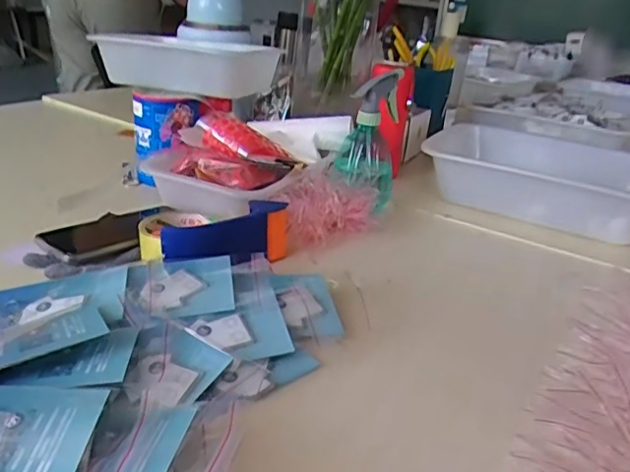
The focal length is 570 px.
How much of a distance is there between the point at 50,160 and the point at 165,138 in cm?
42.2

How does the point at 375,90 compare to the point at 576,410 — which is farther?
the point at 375,90

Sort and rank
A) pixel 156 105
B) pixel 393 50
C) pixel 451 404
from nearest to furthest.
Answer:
pixel 451 404 < pixel 156 105 < pixel 393 50

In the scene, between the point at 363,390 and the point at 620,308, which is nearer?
the point at 363,390

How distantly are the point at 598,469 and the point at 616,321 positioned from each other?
0.225 metres

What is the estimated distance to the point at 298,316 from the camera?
0.497 m

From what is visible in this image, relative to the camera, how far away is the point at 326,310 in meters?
0.519

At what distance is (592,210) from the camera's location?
2.438 ft

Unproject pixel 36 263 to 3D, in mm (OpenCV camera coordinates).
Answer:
(-283, 28, 577)

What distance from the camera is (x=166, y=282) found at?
1.665 ft

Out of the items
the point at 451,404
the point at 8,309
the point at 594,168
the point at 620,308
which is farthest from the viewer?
the point at 594,168

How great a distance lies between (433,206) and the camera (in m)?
0.816

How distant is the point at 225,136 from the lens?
693mm

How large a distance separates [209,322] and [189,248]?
105 mm

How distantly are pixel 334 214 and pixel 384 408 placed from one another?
300 millimetres

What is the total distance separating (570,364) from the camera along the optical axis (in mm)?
495

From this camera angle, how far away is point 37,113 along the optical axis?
1161 mm

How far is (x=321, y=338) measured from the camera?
1.591ft

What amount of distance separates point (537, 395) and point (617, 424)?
0.057 metres

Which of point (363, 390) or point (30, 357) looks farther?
point (363, 390)

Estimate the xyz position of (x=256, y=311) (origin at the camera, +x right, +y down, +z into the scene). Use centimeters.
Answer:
(-5.0, 6.4, 48.4)

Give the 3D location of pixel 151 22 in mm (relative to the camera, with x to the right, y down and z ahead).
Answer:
(-556, -726, 1923)

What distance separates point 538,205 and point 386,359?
1.281ft
